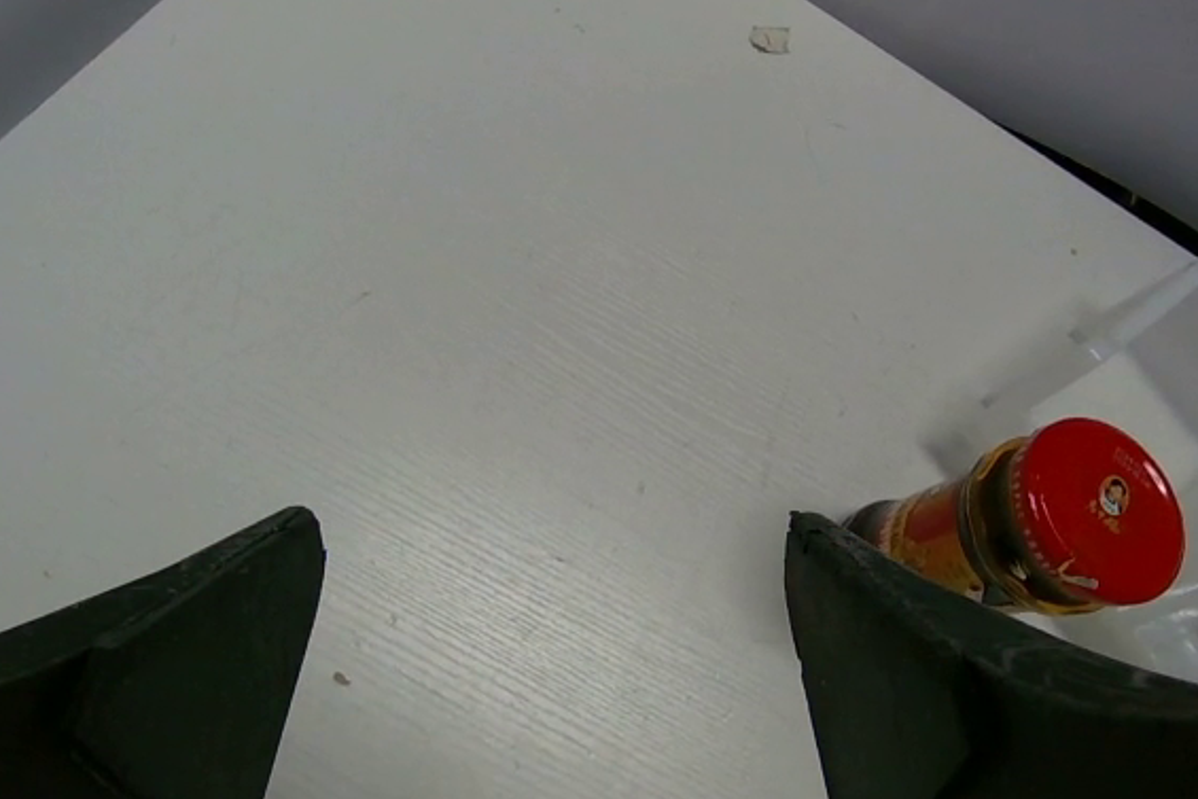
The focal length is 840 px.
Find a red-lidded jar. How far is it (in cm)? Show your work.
Pixel: (1065, 522)
Edges: (988, 454), (1053, 613)
Size in the image = √((1053 - 988)² + (613 - 454)²) = 172 px
True size ≈ 5.9 cm
Depth = focal length · true size / size in the image = 840 · 5.9 / 172 = 28.8 cm
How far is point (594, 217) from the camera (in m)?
0.430
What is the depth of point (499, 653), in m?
0.342
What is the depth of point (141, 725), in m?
0.089
